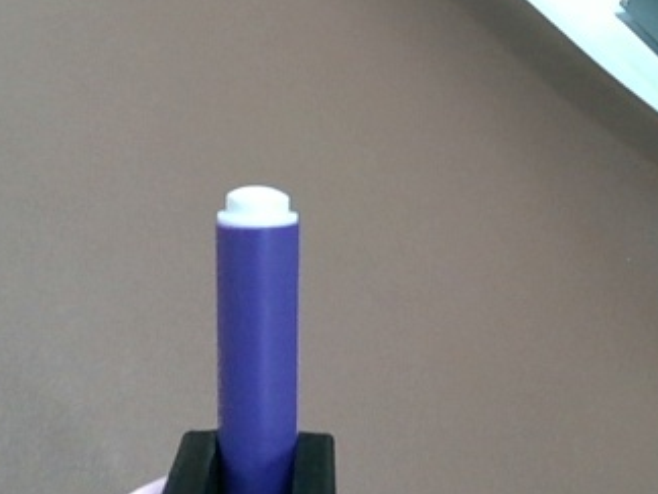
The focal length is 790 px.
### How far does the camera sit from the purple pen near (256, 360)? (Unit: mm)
Approximately 147 mm.

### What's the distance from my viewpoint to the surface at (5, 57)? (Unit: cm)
Approximately 35.5 cm.

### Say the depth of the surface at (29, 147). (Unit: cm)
Approximately 33.2 cm.

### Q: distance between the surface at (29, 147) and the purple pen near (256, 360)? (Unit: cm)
Approximately 22.8 cm.

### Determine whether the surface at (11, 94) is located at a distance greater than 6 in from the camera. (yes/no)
Yes.

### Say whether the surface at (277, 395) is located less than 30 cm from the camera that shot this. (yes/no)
Yes.

